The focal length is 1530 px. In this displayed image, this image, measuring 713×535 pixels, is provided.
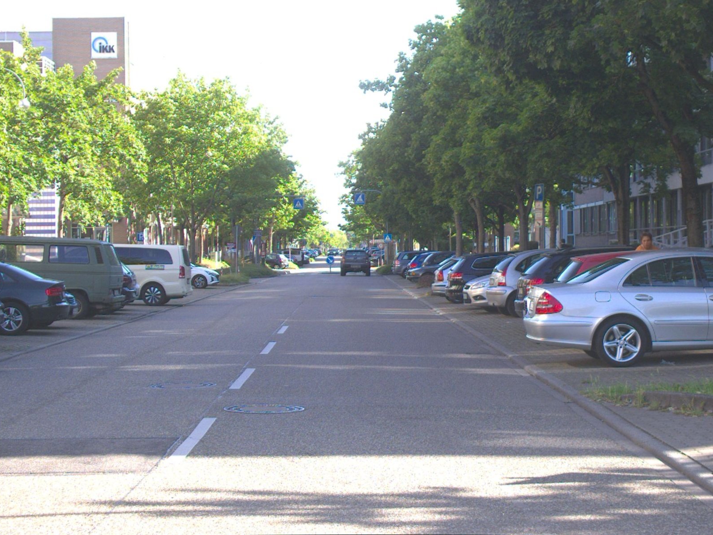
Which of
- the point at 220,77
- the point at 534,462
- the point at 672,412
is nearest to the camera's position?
the point at 534,462

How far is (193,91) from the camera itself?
7691cm

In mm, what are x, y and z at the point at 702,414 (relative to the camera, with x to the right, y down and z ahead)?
(3096, 1309, 13656)

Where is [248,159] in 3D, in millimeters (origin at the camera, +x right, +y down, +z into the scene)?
(-5246, -5232, 74522)

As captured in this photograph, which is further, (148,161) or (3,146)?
(148,161)

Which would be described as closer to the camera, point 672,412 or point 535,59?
point 672,412

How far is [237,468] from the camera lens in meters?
10.8

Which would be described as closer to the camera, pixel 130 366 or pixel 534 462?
pixel 534 462

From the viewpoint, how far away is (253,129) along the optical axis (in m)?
73.0

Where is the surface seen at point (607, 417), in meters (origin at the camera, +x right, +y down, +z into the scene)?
(2.38, 1.41, 14.48)

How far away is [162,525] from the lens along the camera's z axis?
8470 millimetres

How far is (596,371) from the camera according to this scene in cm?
1921

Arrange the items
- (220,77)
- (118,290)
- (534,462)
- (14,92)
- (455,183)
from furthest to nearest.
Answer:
(220,77), (455,183), (14,92), (118,290), (534,462)

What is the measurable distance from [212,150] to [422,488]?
69.2 m

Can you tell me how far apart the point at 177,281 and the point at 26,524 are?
38.1 metres

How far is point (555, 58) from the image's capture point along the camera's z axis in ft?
89.3

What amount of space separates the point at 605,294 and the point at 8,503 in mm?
11372

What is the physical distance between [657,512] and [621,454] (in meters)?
2.70

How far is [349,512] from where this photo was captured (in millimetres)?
9064

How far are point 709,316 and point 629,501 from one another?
33.2 ft

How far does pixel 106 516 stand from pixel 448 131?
4307 cm

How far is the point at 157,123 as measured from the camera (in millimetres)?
75759

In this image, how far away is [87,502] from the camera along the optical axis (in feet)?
30.6
